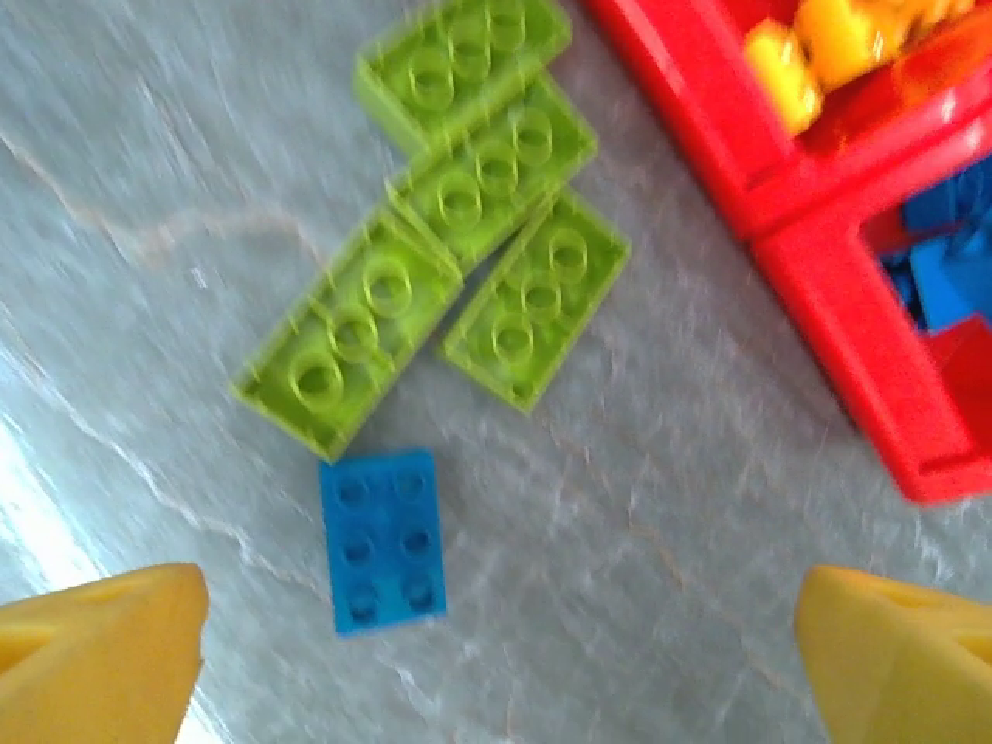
<question>After rotating the image 180 degrees, would the blue lego at (380,499) be shown lower than the green lego at (512,340)?</question>
<answer>no</answer>
<question>Viewing this photo on a small screen that starts at the top and scrolls down, which of the blue lego at (380,499) or the green lego at (512,340) comes into view first?</question>
<answer>the green lego</answer>
